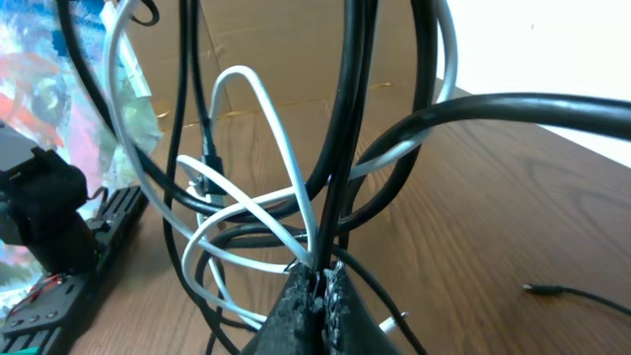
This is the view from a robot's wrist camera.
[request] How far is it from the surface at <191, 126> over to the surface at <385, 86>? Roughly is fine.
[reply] 22 inches
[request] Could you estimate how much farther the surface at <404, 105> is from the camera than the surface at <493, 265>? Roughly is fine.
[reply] 17 inches
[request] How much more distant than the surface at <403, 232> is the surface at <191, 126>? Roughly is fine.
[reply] 19 inches
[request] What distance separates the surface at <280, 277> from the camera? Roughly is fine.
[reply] 15 inches
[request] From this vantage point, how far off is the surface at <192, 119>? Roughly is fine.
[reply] 36 inches
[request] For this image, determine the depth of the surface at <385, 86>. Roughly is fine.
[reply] 36 inches
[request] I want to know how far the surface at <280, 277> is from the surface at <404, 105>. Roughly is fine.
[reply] 22 inches
